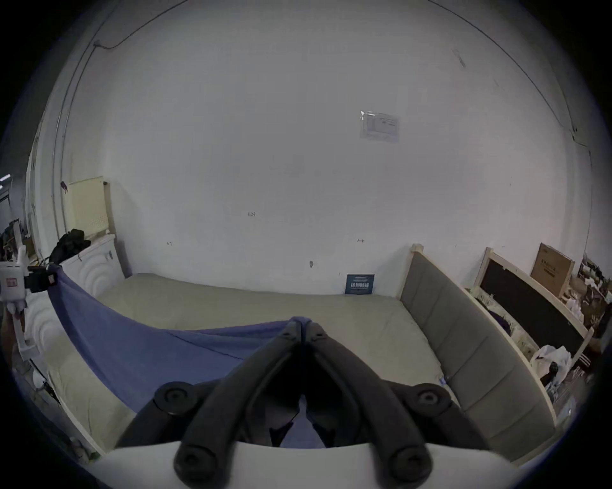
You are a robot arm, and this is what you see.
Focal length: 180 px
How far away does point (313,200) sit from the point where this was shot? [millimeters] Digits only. 924
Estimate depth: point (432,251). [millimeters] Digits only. 1006
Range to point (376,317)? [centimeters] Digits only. 84.8
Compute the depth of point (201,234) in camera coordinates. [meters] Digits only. 0.987
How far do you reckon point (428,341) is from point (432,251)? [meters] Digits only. 0.619
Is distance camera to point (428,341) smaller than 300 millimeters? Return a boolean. false
